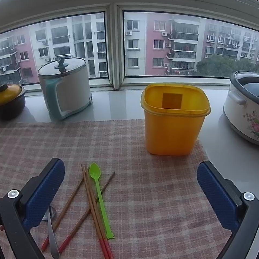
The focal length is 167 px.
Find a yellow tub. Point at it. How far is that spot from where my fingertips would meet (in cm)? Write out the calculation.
Where the fingertips would meet: at (131, 157), depth ≈ 12.9 cm
Yellow tub: at (173, 123), depth ≈ 31.7 cm
Ahead = object depth - fingertip depth = 31.7 - 12.9 = 18.8 cm
Right of the fingertips ≈ 8.3 cm
Down from the fingertips ≈ -1.5 cm
Straight-line distance = √(ahead² + right² + down²) = √(18.8² + 8.3² + (-1.5)²) = 20.6 cm
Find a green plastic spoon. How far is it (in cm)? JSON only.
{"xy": [100, 192], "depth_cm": 30.4}
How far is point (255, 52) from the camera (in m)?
0.649
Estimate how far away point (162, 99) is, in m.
0.413
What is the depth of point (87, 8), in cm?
50.0
